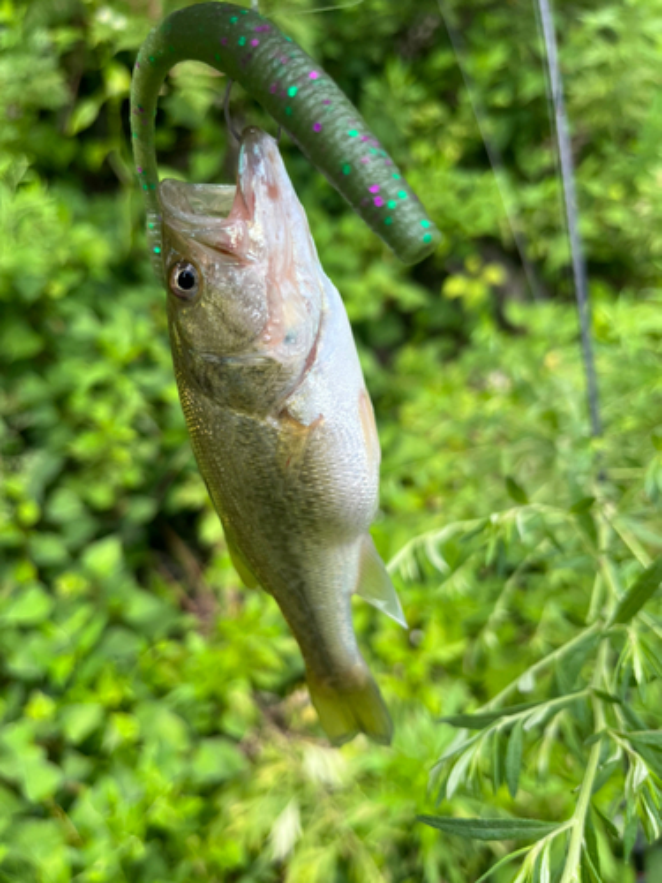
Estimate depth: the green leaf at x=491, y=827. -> 0.298m
